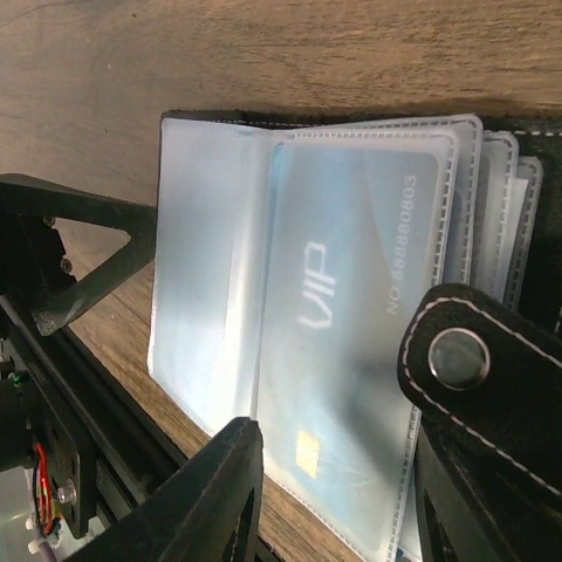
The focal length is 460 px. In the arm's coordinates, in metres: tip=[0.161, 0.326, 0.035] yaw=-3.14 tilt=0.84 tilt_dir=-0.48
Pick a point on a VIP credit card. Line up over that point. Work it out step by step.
VIP credit card: pixel (345, 328)
Spot straight below the gripper: (361, 436)
Error right in the image ≈ -0.004 m
Error up in the image ≈ 0.023 m
Image right, in the arm's axes = (cos(yaw), sin(yaw)) = (cos(-3.14), sin(-3.14)) = (-1.000, -0.002)
Image up, in the arm's axes = (-sin(yaw), cos(yaw)) = (0.002, -1.000)
Move = error right × image right + error up × image up = -0.004 × (-1.000, -0.002) + 0.023 × (0.002, -1.000) = (0.004, -0.023) m
Target = tip + move = (0.161, 0.326) + (0.004, -0.023) = (0.165, 0.303) m
Length of the move = √(0.004² + (-0.023)²) = 0.023 m
Lined up before the move (within 0.02 m)? 0.023 ≥ 0.02, so no
